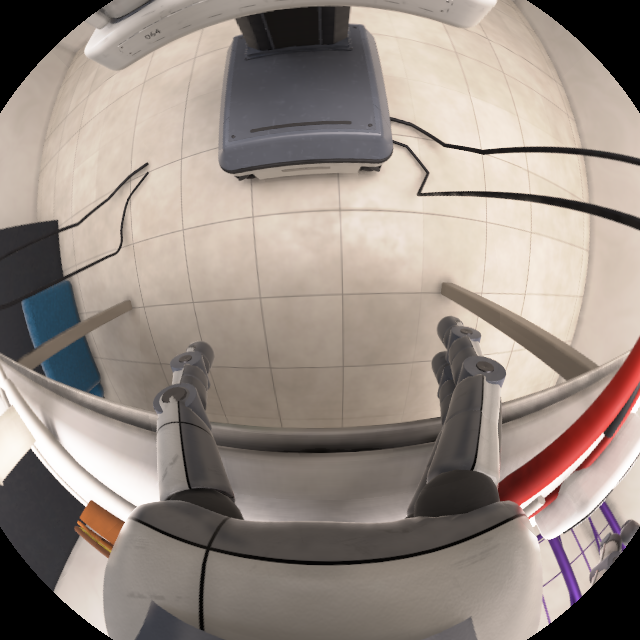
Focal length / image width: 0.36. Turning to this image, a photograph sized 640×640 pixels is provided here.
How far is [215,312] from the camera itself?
0.85 m

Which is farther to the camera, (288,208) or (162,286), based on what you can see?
(162,286)

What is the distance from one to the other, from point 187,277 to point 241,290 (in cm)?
24.4

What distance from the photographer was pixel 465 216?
0.69 meters

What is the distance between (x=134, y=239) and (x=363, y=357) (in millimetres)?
1129

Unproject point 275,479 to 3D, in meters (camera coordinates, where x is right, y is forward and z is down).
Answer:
(-0.020, 0.083, 0.071)

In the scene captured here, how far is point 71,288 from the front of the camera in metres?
0.79

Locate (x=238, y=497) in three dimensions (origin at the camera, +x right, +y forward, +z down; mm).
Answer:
(-35, 74, 76)

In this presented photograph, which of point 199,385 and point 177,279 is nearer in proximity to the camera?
point 199,385

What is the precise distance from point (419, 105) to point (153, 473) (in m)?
1.10

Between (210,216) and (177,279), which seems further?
(177,279)

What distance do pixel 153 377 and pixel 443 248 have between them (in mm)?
1500

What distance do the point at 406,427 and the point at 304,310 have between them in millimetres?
750

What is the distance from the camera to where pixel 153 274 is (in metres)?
0.80

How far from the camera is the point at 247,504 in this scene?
0.235ft

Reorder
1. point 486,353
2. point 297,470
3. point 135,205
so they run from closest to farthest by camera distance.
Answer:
point 297,470 → point 135,205 → point 486,353

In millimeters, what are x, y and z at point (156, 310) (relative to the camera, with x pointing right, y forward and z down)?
(-737, 854, -43)

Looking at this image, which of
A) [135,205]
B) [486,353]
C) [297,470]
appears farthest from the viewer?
[486,353]

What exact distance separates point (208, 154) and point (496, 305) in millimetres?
1079

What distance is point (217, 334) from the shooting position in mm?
885

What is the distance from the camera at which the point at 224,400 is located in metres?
1.01

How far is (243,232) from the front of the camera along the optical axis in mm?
743

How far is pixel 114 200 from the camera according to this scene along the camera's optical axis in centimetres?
66.5
